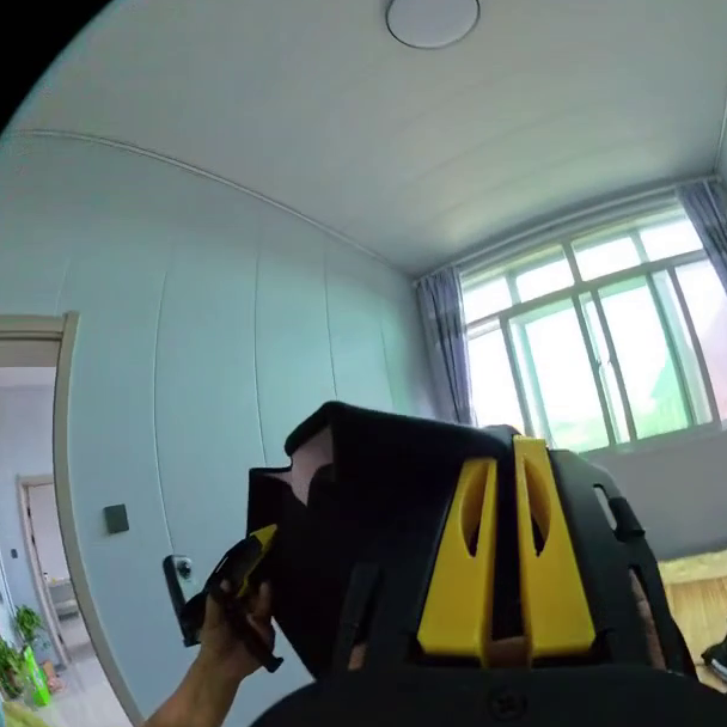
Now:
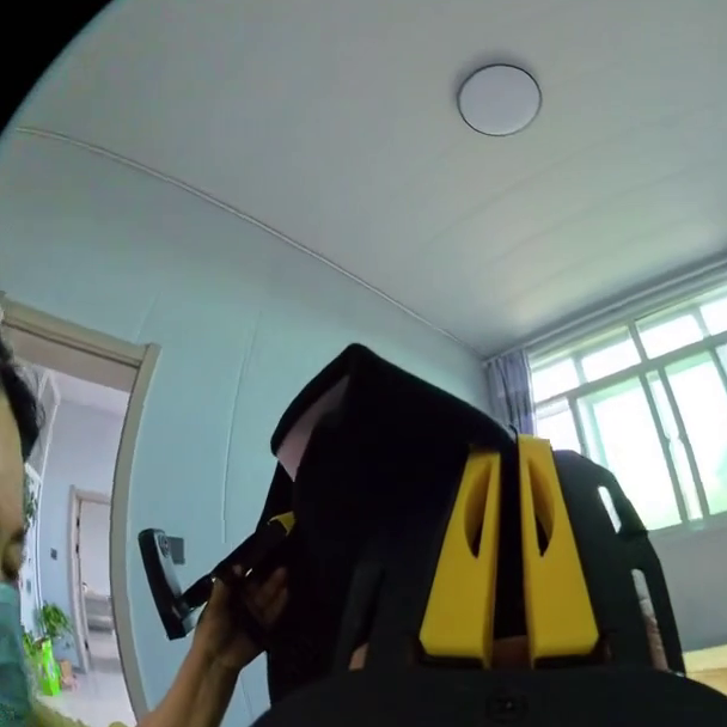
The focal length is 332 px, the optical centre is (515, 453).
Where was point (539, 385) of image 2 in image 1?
[471, 305]
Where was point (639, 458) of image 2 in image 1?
[569, 380]
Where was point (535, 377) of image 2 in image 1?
[466, 296]
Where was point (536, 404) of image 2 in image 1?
[467, 325]
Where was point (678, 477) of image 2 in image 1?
[607, 401]
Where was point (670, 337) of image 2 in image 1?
[606, 260]
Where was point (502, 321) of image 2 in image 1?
[432, 238]
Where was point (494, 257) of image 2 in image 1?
[422, 173]
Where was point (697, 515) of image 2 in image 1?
[625, 439]
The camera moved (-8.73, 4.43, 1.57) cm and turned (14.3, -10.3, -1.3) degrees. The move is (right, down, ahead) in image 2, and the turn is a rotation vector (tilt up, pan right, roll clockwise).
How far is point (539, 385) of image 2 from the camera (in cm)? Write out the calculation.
In image 1: (471, 305)
Lens distortion: too large to triangulate
Depth ≈ 348.7 cm
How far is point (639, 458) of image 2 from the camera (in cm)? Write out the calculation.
In image 1: (569, 380)
Lens distortion: small
With the camera's turn undone = (569, 380) rotated by (-14.3, 10.3, 1.3) degrees = (632, 465)
Shift in x = 632 - 639 = -7 px, too small to triangulate
Depth ≈ 275.8 cm
